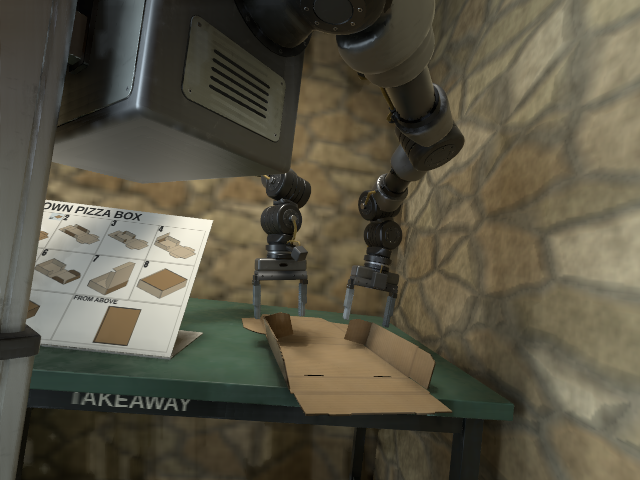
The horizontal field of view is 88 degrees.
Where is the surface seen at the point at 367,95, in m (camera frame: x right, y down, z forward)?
(0.198, -0.602, 1.384)

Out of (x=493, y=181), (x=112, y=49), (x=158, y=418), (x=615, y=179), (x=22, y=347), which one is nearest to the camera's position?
(x=22, y=347)

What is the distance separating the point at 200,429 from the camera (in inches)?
49.68

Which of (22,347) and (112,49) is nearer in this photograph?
(22,347)

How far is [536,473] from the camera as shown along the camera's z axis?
22.11 inches

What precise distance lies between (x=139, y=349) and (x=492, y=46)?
1064 mm

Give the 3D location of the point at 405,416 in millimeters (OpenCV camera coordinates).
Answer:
(152, 313, 590)

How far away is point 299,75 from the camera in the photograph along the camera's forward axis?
0.387 m

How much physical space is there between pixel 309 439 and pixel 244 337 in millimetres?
770

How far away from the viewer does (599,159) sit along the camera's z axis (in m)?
0.518

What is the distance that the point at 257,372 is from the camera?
0.579 metres

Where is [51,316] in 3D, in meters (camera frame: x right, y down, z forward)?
(-0.488, 0.139, 0.604)

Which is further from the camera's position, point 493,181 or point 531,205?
point 493,181

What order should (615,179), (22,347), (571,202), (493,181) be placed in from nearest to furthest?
1. (22,347)
2. (615,179)
3. (571,202)
4. (493,181)

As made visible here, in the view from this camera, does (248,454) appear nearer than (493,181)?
No

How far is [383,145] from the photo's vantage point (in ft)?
4.543

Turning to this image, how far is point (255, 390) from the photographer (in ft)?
1.719

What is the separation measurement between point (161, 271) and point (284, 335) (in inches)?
12.04

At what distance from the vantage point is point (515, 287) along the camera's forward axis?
0.665 meters

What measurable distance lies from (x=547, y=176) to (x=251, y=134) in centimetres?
56.8

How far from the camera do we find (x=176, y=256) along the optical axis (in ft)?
2.272

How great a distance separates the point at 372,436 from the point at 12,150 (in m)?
1.454

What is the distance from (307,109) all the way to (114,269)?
0.975 metres
